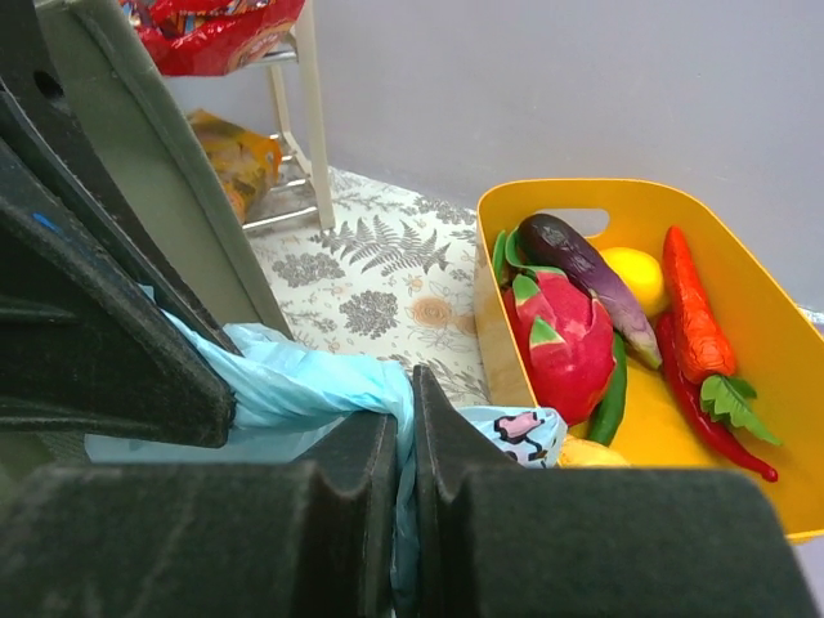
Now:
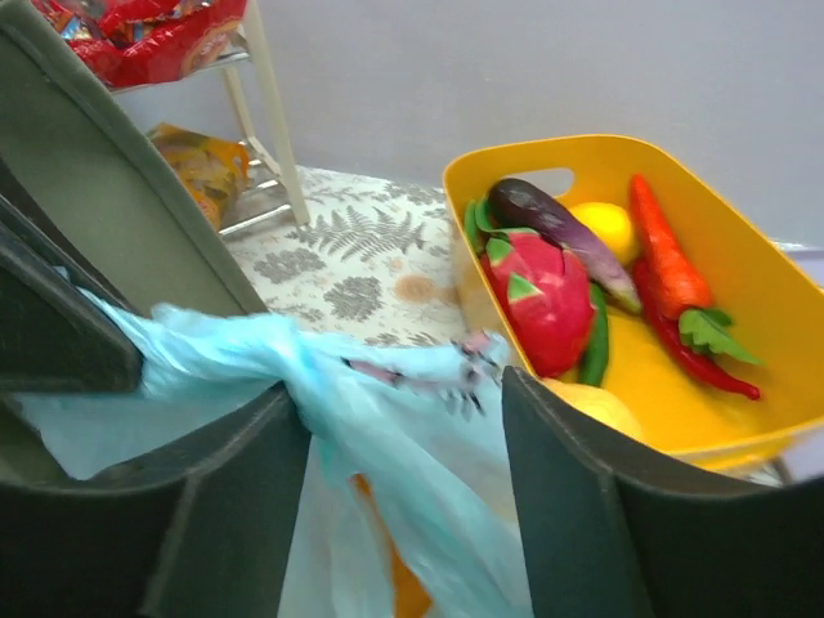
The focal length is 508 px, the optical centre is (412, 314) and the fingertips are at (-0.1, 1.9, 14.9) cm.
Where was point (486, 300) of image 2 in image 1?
[503, 334]
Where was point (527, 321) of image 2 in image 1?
[544, 367]
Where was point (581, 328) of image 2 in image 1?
[599, 382]
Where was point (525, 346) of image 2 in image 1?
[539, 393]
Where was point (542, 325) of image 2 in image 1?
[560, 374]
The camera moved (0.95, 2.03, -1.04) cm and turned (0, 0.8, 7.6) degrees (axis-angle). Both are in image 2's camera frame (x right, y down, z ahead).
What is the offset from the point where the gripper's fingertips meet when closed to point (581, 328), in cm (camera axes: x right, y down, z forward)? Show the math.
In image 1: (599, 382)
Lens distortion: small
Corrected for the turn = (599, 382) rotated by (0, -0.8, -7.6) degrees = (598, 357)
Parallax in y = 357 - 328 = 29 px
Pixels from centre = 357 - 314 = 43 px
Depth = (focal length × move down - pixels from centre × move ahead) / parallax = (508 × 2.03 - 43 × (-1.04)) / 29 = (1031.24 - (-44.72)) / 29 = 1075.96 / 29 = 37.1 cm
Right of the camera = (x - centre x) × depth / focal length = (581 - 412) × 37.1 / 508 = 12.3 cm
Down from the camera = (y - centre y) × depth / focal length = (328 - 314) × 37.1 / 508 = 1.0 cm
From the fingertips = (right, down, depth) - fingertips = (12.3, 1.0, 37.1) - (-0.1, 1.9, 14.9) = (12.4, -0.9, 22.2) cm
Between the fingers? no
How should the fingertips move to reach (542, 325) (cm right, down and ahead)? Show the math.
In image 1: (560, 374)
Lens distortion: small
Corrected for the turn = (560, 374) rotated by (0, -0.8, -7.6) degrees = (559, 354)
Parallax in y = 354 - 325 = 29 px
Pixels from centre = 354 - 314 = 40 px
Depth = (focal length × move down - pixels from centre × move ahead) / parallax = (508 × 2.03 - 40 × (-1.04)) / 29 = (1031.24 - (-41.6)) / 29 = 1072.84 / 29 = 37.0 cm
Right of the camera = (x - centre x) × depth / focal length = (542 - 412) × 37.0 / 508 = 9.5 cm
Down from the camera = (y - centre y) × depth / focal length = (325 - 314) × 37.0 / 508 = 0.8 cm
From the fingertips = (right, down, depth) - fingertips = (9.5, 0.8, 37.0) - (-0.1, 1.9, 14.9) = (9.6, -1.1, 22.1) cm
Between the fingers? no
